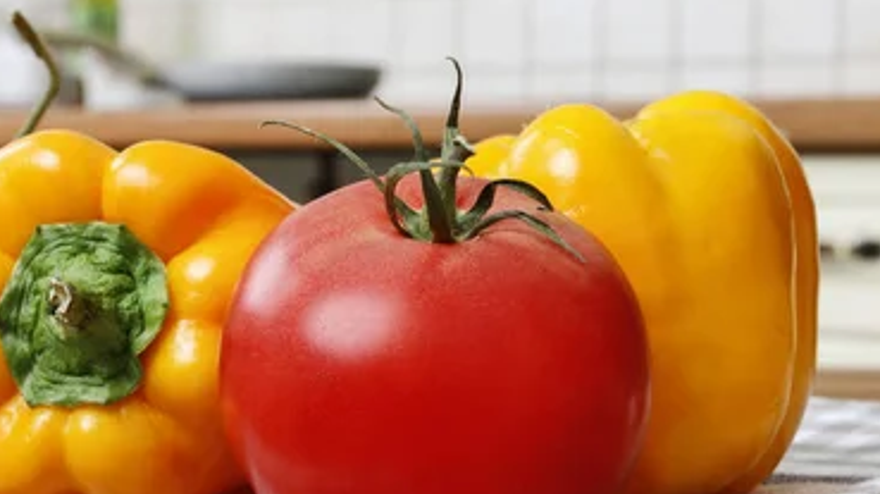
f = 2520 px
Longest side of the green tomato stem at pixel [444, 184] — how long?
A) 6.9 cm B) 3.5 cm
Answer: A)
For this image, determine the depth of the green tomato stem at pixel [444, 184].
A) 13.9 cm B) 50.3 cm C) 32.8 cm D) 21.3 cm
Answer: B)
